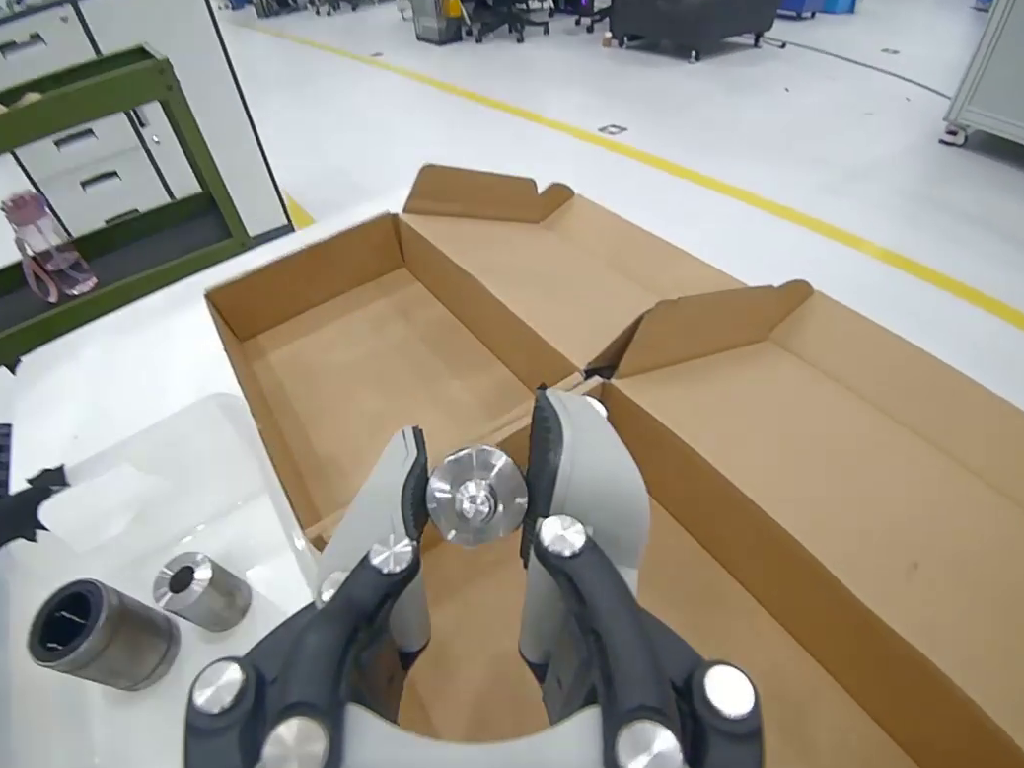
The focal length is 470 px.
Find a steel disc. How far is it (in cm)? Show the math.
Pixel: (475, 502)
Opposite edges: (429, 508), (524, 482)
Apparent size = sqrt((524 - 429)^2 + (508 - 482)^2) = 98 px
Real size ≈ 2.3 cm
Distance from the camera = focal length * real size / apparent size = 470 * 2.3 / 98 = 11.0 cm
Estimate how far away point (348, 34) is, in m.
4.322
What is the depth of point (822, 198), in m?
1.698
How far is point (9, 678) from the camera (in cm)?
27.0
